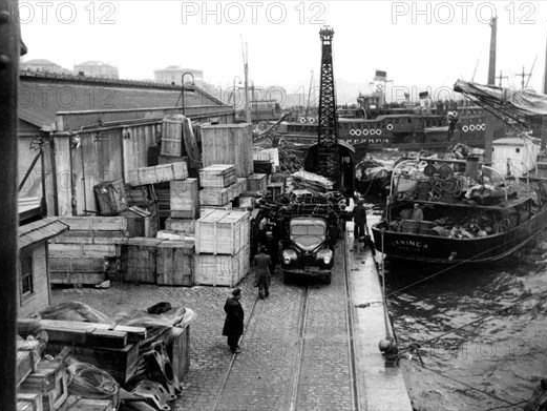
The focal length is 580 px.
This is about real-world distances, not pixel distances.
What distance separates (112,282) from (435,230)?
40.0 ft

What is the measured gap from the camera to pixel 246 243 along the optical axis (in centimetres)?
1760

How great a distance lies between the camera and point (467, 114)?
7348cm

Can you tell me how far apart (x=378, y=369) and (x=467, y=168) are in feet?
56.7

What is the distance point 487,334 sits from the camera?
1674 cm

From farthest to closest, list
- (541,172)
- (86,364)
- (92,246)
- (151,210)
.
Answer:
(541,172), (151,210), (92,246), (86,364)

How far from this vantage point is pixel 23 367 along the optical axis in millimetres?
7027

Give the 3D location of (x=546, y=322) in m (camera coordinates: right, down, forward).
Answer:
(8.39, 3.58, 17.67)

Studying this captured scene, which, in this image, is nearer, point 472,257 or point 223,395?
point 223,395

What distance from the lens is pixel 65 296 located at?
15561mm

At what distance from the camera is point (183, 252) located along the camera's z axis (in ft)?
53.7

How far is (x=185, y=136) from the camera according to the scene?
2440 centimetres

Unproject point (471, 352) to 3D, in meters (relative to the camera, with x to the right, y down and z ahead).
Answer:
(5.30, 3.93, 15.40)

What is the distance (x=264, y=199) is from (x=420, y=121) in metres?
47.8

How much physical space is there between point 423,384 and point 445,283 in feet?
30.6

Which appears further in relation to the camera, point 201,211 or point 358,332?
point 201,211

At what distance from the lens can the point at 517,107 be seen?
21627 millimetres

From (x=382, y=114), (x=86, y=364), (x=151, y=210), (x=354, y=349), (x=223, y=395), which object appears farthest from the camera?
(x=382, y=114)

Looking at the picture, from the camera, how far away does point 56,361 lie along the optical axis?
26.0 feet

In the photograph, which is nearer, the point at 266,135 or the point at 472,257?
the point at 472,257

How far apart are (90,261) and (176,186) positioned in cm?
415

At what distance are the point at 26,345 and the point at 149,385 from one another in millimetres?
2852

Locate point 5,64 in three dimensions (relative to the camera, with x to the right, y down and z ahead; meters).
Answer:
(-1.34, -0.71, 2.94)
